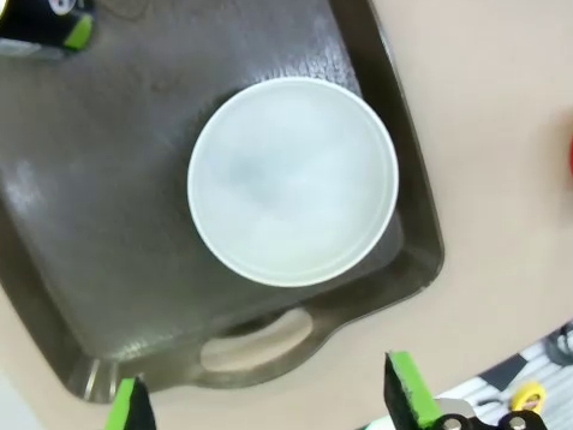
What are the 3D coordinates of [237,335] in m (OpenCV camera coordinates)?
(-0.035, 0.089, 0.311)

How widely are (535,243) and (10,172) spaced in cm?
44.7

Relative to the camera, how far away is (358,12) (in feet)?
0.82

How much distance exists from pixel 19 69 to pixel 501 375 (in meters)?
0.77

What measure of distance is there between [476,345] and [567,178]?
0.19 meters

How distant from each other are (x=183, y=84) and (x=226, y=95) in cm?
2.7

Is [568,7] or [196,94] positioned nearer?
[196,94]

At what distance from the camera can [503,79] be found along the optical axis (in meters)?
0.32

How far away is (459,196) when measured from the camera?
0.34 m

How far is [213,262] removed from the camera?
287 mm

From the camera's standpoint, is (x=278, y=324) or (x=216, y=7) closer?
(x=216, y=7)

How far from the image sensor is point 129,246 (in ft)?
0.89

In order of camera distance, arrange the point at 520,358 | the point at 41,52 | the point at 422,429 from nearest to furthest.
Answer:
1. the point at 422,429
2. the point at 41,52
3. the point at 520,358

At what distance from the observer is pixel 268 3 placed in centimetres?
24.1

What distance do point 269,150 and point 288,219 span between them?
44 mm

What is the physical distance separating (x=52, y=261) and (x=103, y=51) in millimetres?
142

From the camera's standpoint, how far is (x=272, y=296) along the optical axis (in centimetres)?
30.5

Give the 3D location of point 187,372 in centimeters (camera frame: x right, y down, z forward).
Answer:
(-6.9, 11.5, 29.6)

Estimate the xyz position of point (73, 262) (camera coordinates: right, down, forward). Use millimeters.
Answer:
(-141, 32, 265)

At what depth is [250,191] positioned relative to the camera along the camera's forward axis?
0.26 meters

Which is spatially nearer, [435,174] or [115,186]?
[115,186]

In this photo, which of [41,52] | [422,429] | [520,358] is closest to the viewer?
[422,429]

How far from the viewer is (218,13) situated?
23.7 cm
